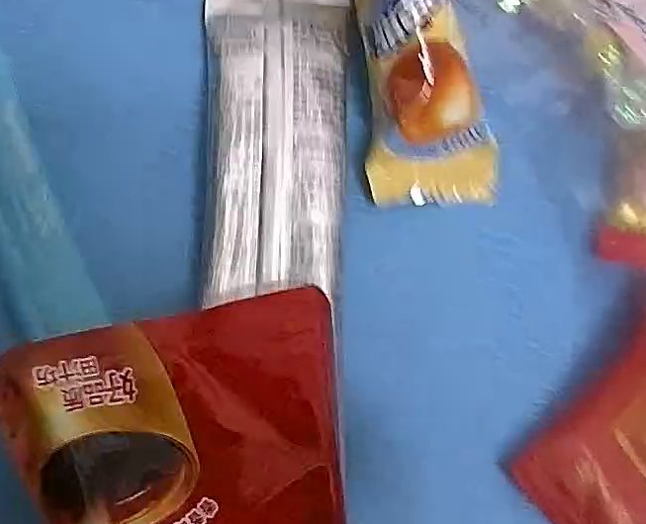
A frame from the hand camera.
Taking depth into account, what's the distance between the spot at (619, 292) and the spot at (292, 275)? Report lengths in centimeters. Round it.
approximately 9 cm
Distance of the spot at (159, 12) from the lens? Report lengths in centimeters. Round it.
approximately 18 cm
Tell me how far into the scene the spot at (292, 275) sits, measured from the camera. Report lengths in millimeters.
approximately 165 mm
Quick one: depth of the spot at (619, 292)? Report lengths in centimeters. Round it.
approximately 19 cm
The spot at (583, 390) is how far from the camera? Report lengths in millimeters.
approximately 184 mm
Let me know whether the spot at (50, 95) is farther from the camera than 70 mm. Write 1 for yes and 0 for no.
1
